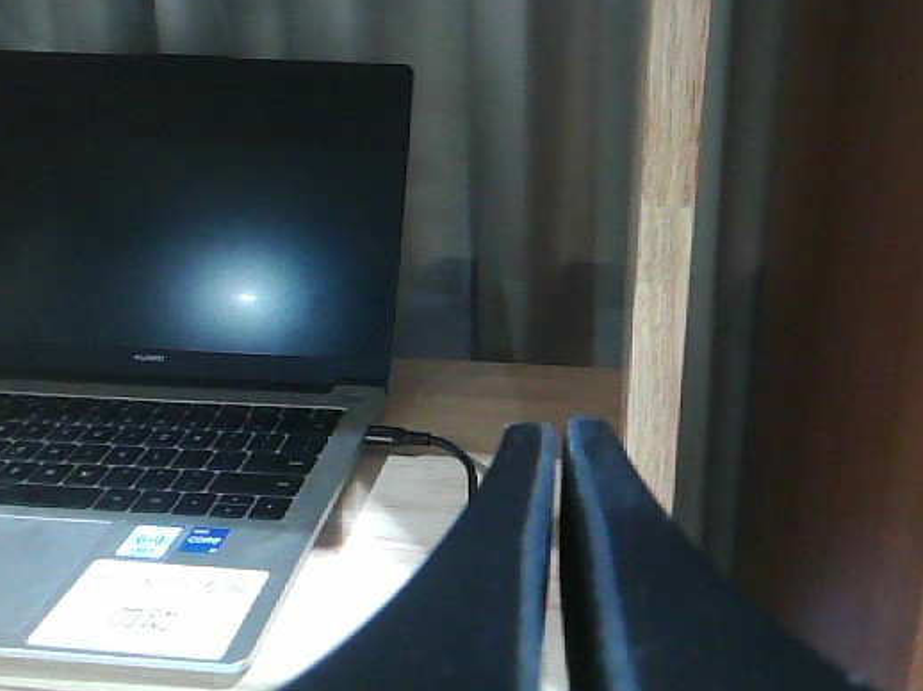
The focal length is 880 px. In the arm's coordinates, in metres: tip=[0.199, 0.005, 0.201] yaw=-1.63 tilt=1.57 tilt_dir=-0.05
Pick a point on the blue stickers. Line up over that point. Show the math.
Blue stickers: at (211, 540)
Where the gripper would land: below the picture
Error right in the picture ≈ -0.149 m
Error up in the picture ≈ 0.232 m
Picture right, in the arm's axes = (cos(yaw), sin(yaw)) = (cos(-1.63), sin(-1.63)) = (-0.059, -0.998)
Picture up, in the arm's axes = (-sin(yaw), cos(yaw)) = (0.998, -0.059)
Move = error right * picture right + error up * picture up = -0.149 * (-0.059, -0.998) + 0.232 * (0.998, -0.059) = (0.240, 0.135) m
New position = tip + move = (0.199, 0.005) + (0.240, 0.135) = (0.439, 0.140) m
Distance to move = sqrt(0.240^2 + 0.135^2) = 0.275 m
Lined up before moving (within 0.02 m)? 0.275 >= 0.02, so no
